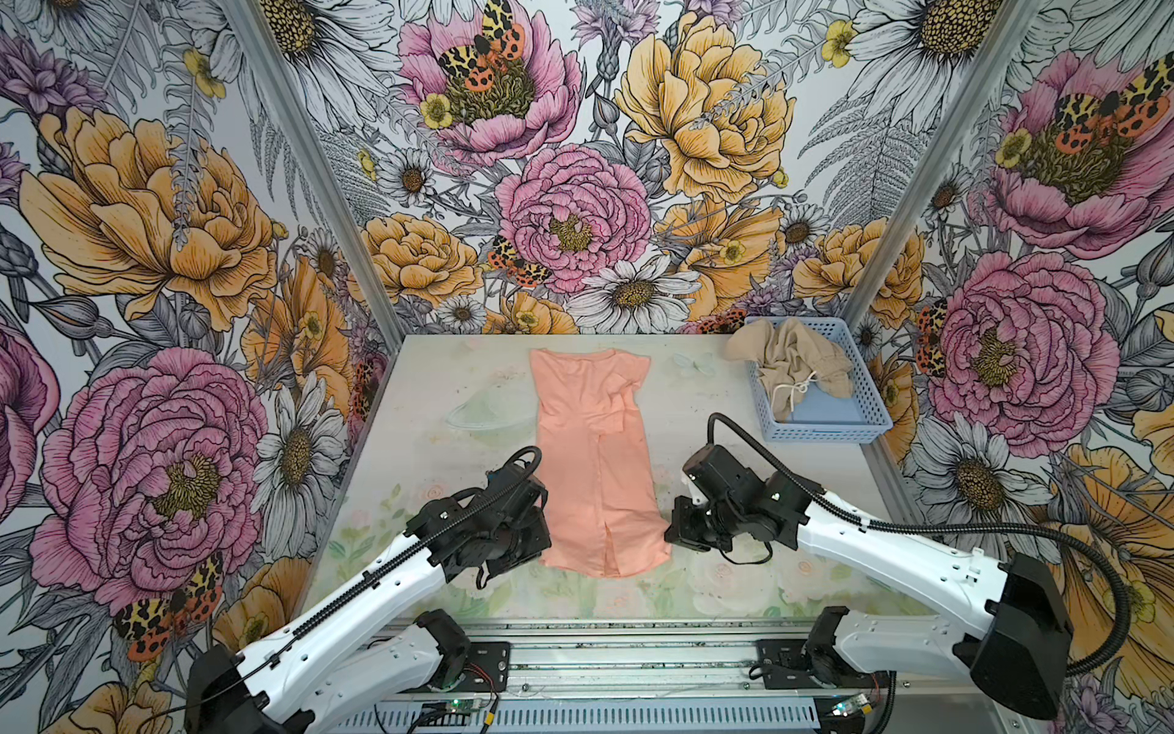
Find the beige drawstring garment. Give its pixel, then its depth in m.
(786, 356), 1.088 m
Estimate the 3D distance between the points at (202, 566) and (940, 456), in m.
1.273
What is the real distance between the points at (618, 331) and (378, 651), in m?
0.901
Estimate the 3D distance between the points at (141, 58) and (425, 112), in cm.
38.2
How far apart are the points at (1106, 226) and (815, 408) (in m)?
0.579
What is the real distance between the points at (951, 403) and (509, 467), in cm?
84.7
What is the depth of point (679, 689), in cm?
74.7
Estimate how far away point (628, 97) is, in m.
0.838
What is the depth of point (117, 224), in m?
0.546
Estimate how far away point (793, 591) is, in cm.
84.0
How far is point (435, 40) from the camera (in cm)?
77.1
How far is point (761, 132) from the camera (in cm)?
88.2
